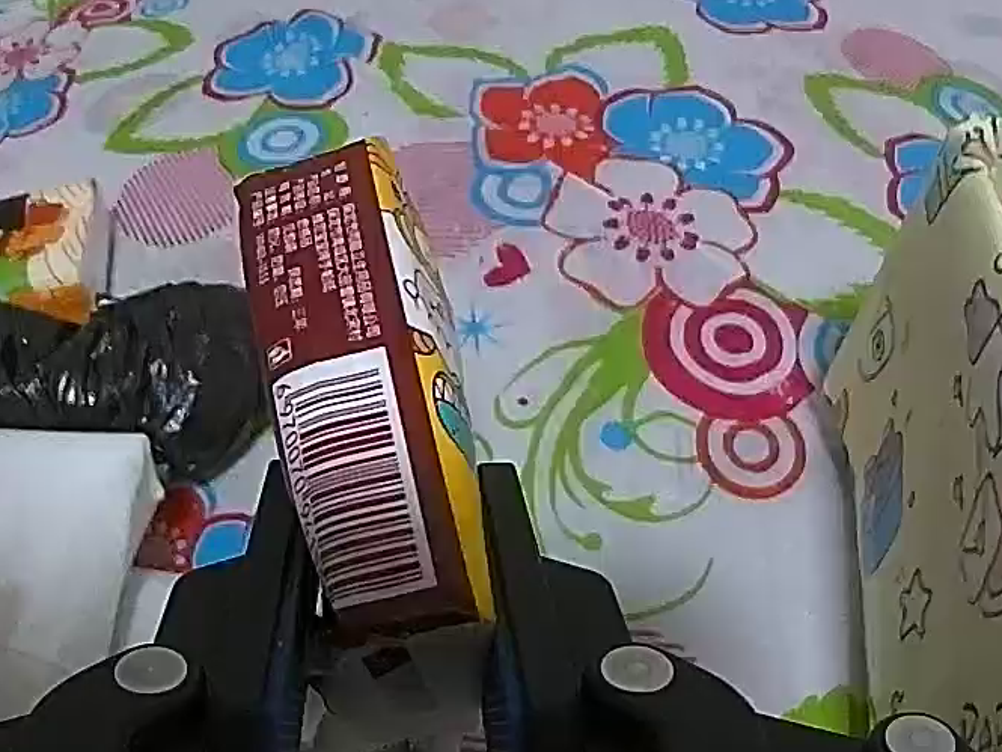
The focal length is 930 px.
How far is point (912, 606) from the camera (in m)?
0.147
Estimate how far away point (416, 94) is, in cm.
36.3
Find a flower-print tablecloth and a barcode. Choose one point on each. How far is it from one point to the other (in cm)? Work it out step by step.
Flower-print tablecloth: at (638, 71), depth ≈ 36.7 cm
Barcode: at (366, 395), depth ≈ 10.3 cm
Offset in the image plane ≈ 13.9 cm
Depth offset = 36.7 − 10.3 = 26.4 cm
Straight-line distance = √(offset in the image plane² + depth offset²) = √(13.9² + 26.4²) = 29.8 cm
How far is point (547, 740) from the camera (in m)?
0.072
